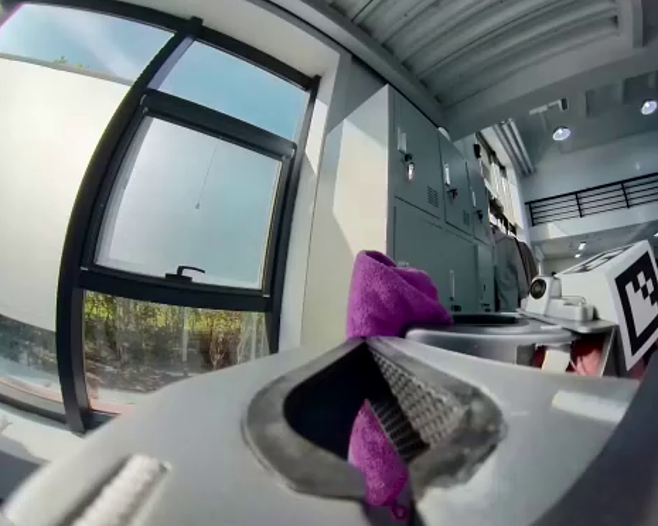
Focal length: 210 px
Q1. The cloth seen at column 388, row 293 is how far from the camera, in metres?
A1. Roughly 0.126 metres

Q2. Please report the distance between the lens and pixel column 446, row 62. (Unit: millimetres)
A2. Roughly 1079 millimetres

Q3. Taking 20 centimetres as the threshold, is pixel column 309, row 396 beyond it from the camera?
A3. No

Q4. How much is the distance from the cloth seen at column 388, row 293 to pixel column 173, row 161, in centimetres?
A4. Roughly 120.8 centimetres

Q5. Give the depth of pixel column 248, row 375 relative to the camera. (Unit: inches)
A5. Roughly 3.0 inches

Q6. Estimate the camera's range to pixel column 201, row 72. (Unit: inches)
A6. Roughly 35.1 inches

